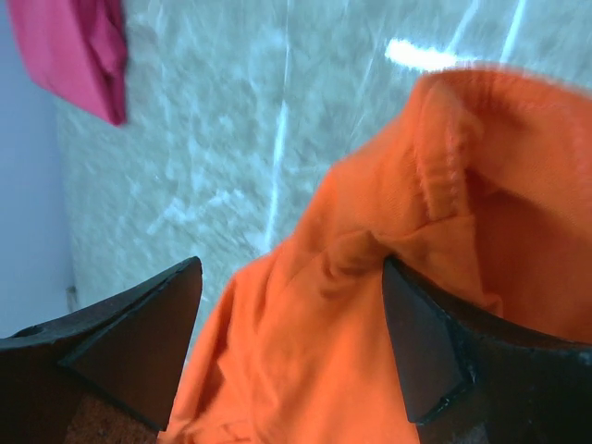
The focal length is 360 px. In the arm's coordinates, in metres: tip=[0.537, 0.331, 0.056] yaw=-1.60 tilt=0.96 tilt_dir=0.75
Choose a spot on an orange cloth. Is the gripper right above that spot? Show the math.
Orange cloth: pixel (370, 306)
Going straight down, the gripper lands at: (317, 256)
Offset right in the image ≈ 0.023 m
Offset up in the image ≈ -0.019 m
Image right, in the arm's axes = (cos(yaw), sin(yaw)) = (cos(-1.60), sin(-1.60)) = (-0.029, -1.000)
Image up, in the arm's axes = (-sin(yaw), cos(yaw)) = (1.000, -0.029)
Move = offset right · image right + offset up · image up = 0.023 · (-0.029, -1.000) + (-0.019) · (1.000, -0.029) = (-0.020, -0.022) m
Target = tip + move = (0.537, 0.331) + (-0.020, -0.022) = (0.517, 0.309) m
Length of the move = √((-0.020)² + (-0.022)²) = 0.030 m
Lined up (within 0.02 m)? 0.030 ≥ 0.02, so no
